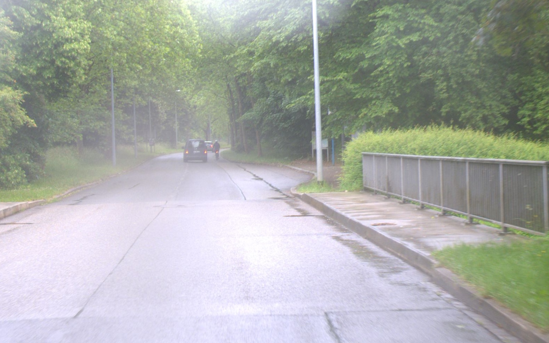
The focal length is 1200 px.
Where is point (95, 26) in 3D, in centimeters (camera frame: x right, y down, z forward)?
(-627, -503, 4220)

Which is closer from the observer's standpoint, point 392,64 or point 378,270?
point 378,270

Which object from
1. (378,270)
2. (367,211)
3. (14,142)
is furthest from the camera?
(14,142)

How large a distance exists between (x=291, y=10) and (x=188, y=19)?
1994cm

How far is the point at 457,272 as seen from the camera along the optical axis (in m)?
12.6

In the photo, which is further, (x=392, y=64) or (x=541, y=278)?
(x=392, y=64)

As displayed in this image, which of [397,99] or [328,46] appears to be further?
[328,46]

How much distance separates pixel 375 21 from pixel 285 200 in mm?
9765

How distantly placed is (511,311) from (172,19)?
4333cm

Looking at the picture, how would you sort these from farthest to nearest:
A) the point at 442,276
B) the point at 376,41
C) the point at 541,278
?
the point at 376,41, the point at 442,276, the point at 541,278

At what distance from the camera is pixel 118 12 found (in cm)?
4792

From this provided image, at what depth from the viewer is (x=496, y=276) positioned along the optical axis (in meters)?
11.2

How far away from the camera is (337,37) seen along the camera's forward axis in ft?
132

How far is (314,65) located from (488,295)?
2853cm

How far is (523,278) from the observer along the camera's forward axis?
10.6 m

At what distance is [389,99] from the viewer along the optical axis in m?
36.6

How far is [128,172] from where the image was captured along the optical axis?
6144cm

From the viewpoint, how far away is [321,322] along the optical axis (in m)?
10.2

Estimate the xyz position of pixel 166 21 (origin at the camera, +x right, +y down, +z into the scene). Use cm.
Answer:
(-471, -646, 5229)

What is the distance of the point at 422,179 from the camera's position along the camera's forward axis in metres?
23.6

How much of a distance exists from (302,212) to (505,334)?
1685 cm

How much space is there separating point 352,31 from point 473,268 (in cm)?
2769

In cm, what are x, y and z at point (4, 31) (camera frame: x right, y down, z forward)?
(-750, -388, 3356)
